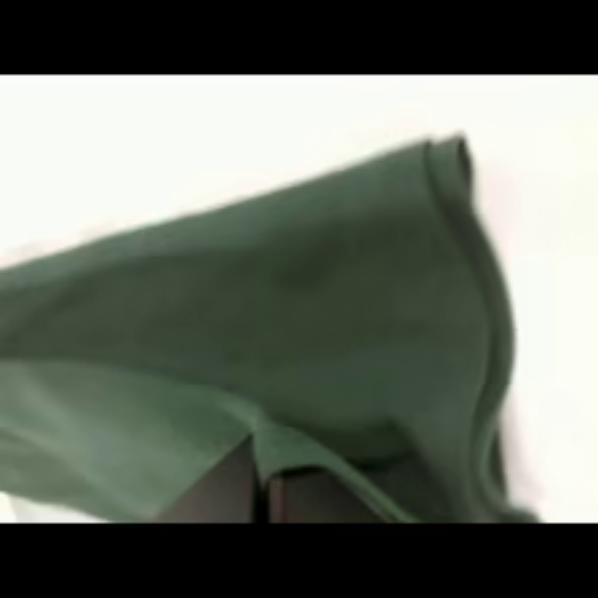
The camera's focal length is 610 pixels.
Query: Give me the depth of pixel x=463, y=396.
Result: 22.3 cm
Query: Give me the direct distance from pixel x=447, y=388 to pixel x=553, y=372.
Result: 3.7 cm
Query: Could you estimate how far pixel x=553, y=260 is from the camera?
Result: 19.1 cm
